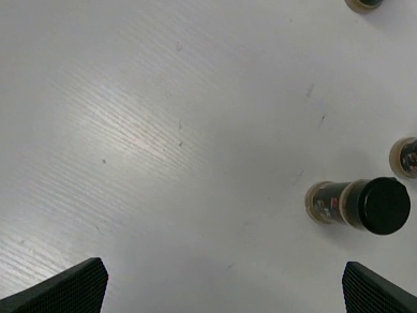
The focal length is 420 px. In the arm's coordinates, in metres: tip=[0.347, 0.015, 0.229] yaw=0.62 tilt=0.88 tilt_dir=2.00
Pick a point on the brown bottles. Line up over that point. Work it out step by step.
Brown bottles: at (360, 203)
Where the gripper would land: (176, 231)
Error right in the picture ≈ 0.117 m
Error up in the picture ≈ 0.025 m
Picture right, in the arm's axes = (cos(yaw), sin(yaw)) = (cos(0.62), sin(0.62)) = (0.814, 0.581)
Picture up, in the arm's axes = (-sin(yaw), cos(yaw)) = (-0.581, 0.814)
Move = error right * picture right + error up * picture up = 0.117 * (0.814, 0.581) + 0.025 * (-0.581, 0.814) = (0.081, 0.088) m
Target = tip + move = (0.347, 0.015) + (0.081, 0.088) = (0.428, 0.103) m
Distance to move = sqrt(0.081^2 + 0.088^2) = 0.120 m
Already lined up (within 0.02 m)? 0.120 >= 0.02, so no
